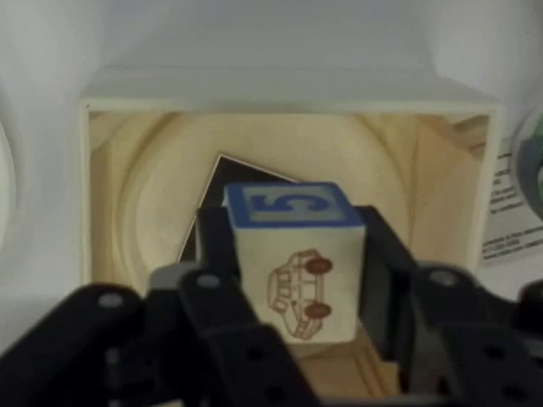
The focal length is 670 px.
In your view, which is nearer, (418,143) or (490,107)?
(490,107)

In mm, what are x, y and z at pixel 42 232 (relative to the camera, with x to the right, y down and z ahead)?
(-97, 13, 275)

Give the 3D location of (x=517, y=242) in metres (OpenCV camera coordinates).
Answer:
(0.102, 0.016, 0.304)

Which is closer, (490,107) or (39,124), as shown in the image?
(490,107)

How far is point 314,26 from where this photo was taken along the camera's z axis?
25.9cm

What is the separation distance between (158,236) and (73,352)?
0.175m

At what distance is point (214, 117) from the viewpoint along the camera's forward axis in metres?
0.262

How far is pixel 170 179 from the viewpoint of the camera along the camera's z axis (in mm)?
269

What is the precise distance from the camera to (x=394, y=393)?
0.928 feet

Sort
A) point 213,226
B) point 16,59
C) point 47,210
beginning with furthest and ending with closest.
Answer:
point 47,210 > point 16,59 > point 213,226

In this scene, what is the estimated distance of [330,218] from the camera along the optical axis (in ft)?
0.522

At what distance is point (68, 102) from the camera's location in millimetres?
257

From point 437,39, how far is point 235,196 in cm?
13.5

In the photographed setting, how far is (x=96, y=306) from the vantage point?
11.5cm

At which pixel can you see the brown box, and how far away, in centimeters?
(289, 95), 21.7 centimeters

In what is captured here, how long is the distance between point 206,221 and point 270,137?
4.53 inches

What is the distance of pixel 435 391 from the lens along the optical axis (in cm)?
11.3

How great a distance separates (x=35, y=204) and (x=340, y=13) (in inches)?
5.72

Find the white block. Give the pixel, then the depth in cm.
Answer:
(303, 284), 15.8 cm
